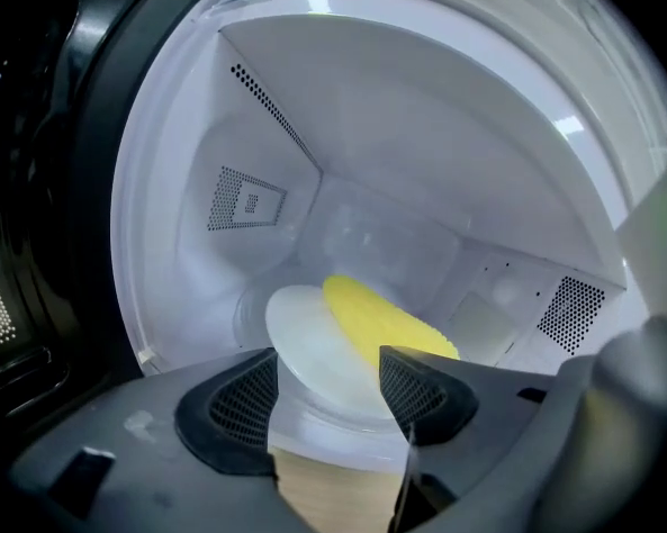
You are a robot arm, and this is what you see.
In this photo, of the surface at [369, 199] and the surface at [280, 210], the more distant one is the surface at [369, 199].
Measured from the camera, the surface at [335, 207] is 0.29 m away.
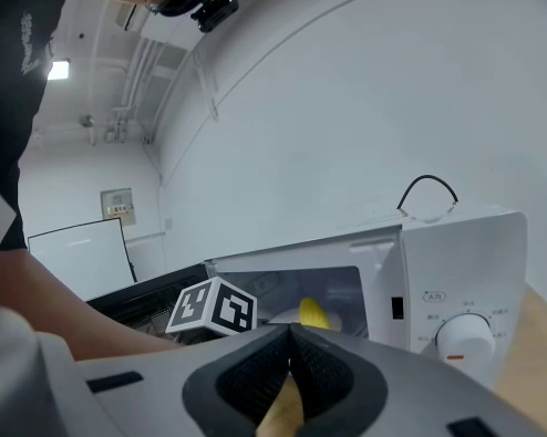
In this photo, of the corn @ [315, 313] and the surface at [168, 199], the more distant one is the surface at [168, 199].
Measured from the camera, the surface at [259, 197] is 0.96 m away.
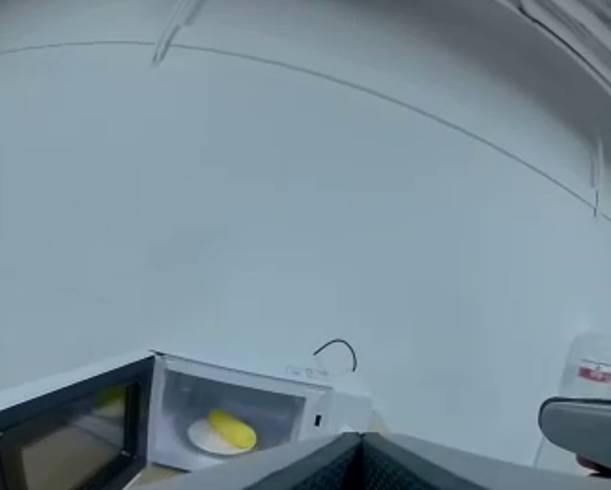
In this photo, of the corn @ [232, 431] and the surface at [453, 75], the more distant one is the surface at [453, 75].
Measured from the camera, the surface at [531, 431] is 1.01 m away.
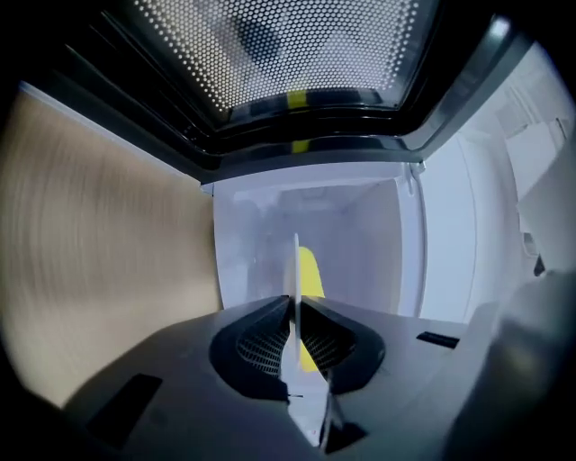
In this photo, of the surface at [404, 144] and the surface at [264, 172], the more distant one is the surface at [264, 172].
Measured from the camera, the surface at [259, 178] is 0.12 m away.
